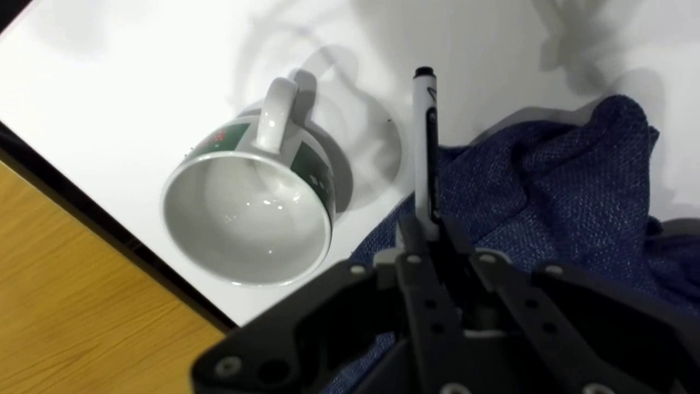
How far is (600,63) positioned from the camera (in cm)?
29.4

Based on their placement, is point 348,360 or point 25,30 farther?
point 25,30

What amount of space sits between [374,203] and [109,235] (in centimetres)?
27.2

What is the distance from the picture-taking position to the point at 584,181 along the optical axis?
304mm

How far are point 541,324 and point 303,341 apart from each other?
0.055 m

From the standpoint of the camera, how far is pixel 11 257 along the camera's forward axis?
41.1cm

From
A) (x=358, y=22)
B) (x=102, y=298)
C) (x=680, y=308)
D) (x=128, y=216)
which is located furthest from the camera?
(x=102, y=298)

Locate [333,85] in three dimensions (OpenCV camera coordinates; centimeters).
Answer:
(-1.5, -8.8, 31.1)

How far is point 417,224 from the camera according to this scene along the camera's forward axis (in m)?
0.157

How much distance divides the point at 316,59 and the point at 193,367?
0.258 m

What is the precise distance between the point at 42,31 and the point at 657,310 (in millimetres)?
389

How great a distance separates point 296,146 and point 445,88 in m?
0.126

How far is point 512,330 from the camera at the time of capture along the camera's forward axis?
9.3 centimetres

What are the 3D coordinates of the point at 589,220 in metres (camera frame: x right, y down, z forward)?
(0.186, 0.017, 0.317)

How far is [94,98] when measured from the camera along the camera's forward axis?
1.058ft

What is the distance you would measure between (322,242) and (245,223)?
0.082 m

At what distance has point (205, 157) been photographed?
0.246m

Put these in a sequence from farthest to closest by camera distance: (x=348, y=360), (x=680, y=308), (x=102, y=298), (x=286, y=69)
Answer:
(x=102, y=298)
(x=680, y=308)
(x=286, y=69)
(x=348, y=360)

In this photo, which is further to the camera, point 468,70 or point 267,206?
point 267,206

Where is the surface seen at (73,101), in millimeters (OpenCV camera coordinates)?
(-226, -78, 324)

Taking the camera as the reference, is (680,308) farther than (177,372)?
No

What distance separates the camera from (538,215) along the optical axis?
32.4 cm

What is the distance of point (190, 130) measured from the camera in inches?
13.27
